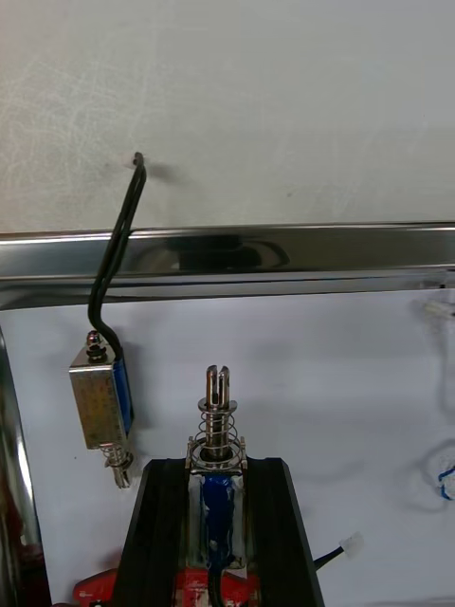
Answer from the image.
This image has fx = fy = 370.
The z-distance from the camera to the table at x=284, y=86 is five inches.
Of the two, pixel x=359, y=80 and the tray at x=284, y=249, the farther is pixel x=359, y=80.
From where the picture was taken, pixel x=326, y=235 is about four inches away.
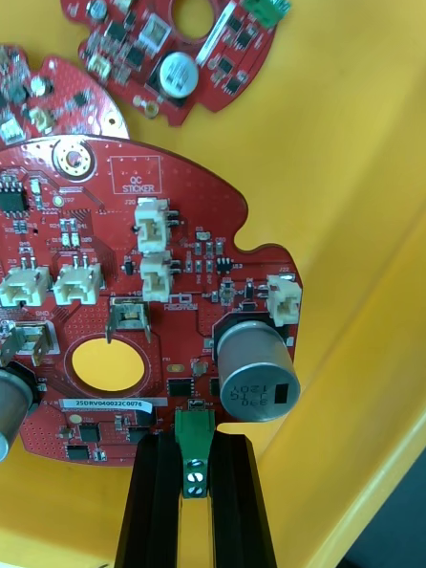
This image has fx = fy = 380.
The z-distance from the camera to pixel x=205, y=36 is six inches.
Of the two, pixel x=369, y=286 and pixel x=291, y=16, the farther is pixel x=369, y=286.
From where the picture was taken, pixel x=353, y=442 is about seven inches away.
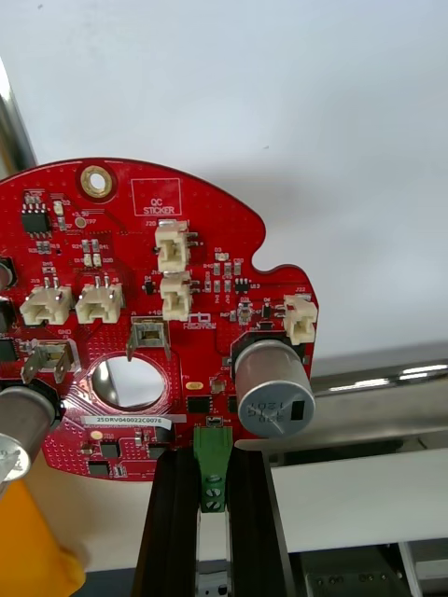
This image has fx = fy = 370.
The z-distance from the camera to pixel x=426, y=491 is nine inches.
Of the two, the round red circuit board at x=140, y=307 and pixel x=128, y=88, the farther is pixel x=128, y=88.
From where the picture was taken, pixel x=387, y=205 is about five inches away.
